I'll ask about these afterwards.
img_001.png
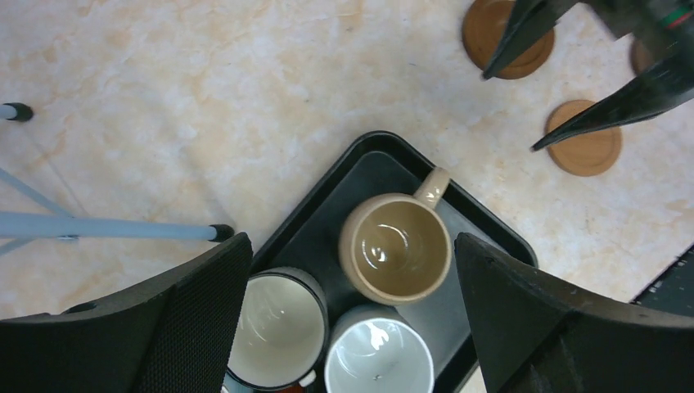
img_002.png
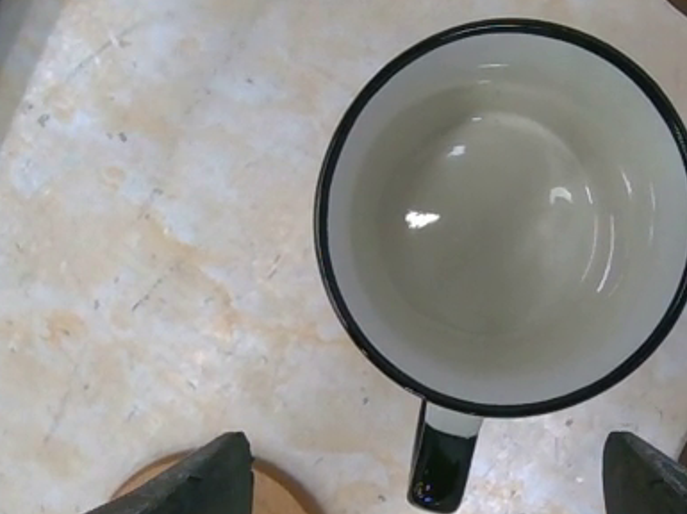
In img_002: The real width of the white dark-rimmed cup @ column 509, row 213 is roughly 9.0 cm.
